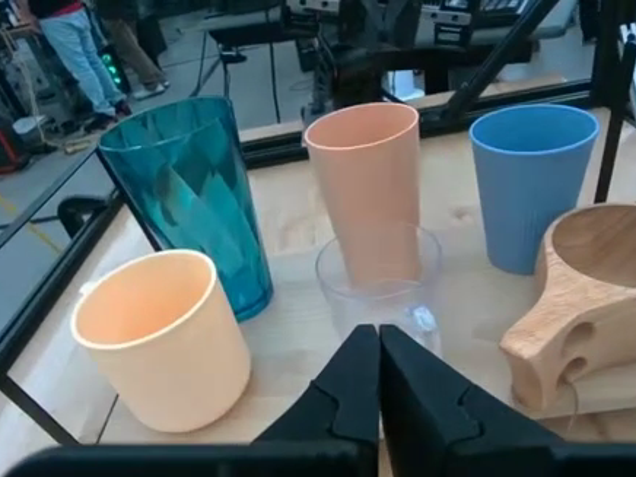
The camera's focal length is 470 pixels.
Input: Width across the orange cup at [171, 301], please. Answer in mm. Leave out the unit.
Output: 78
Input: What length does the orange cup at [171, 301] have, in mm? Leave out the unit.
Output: 114
